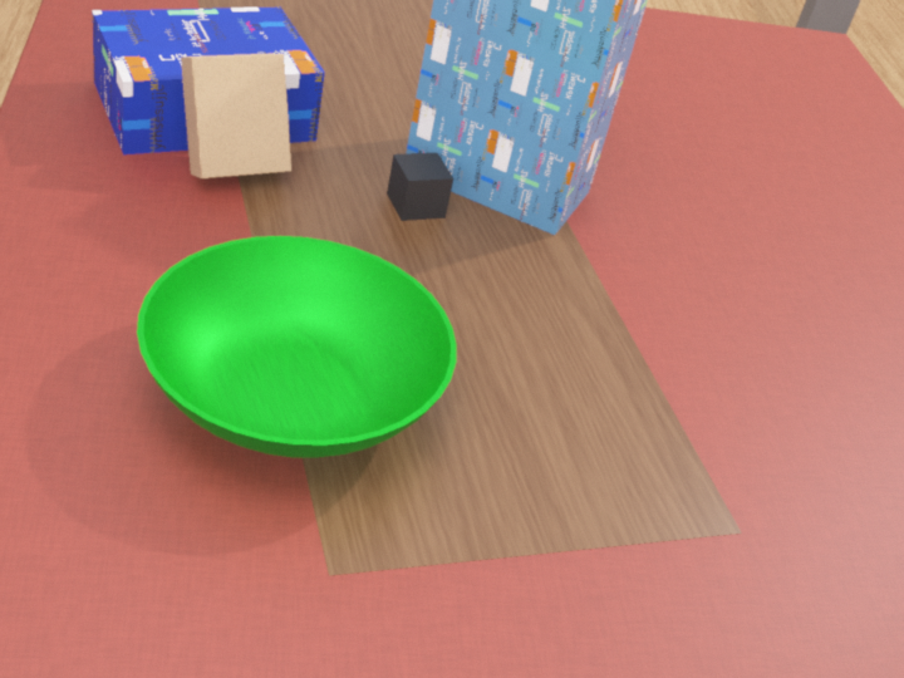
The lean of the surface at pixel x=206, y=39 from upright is 90 degrees.
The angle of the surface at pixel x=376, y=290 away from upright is 32 degrees.
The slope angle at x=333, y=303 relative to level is 40 degrees.
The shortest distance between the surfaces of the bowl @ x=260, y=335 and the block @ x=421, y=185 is 97 millimeters.
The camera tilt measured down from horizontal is 39 degrees.
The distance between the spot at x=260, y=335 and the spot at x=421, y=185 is 160 millimeters.
